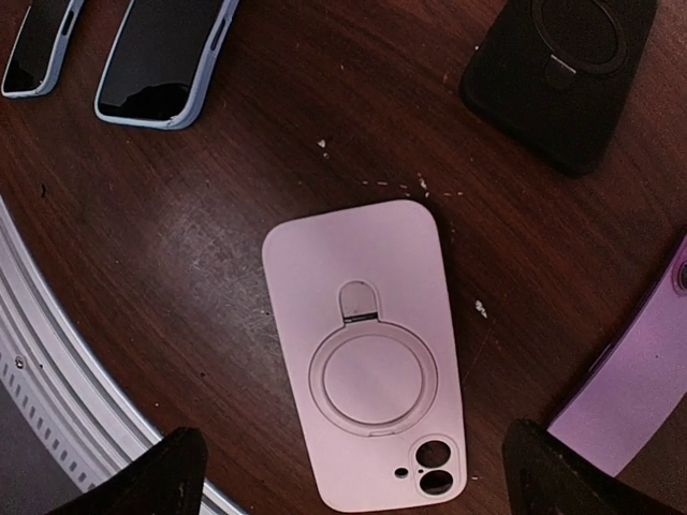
- Taking the camera as the origin, where is the purple phone? Express it as x, y, z in cm along x right, y down, z forward.
= (15.1, 6.9, 14.1)
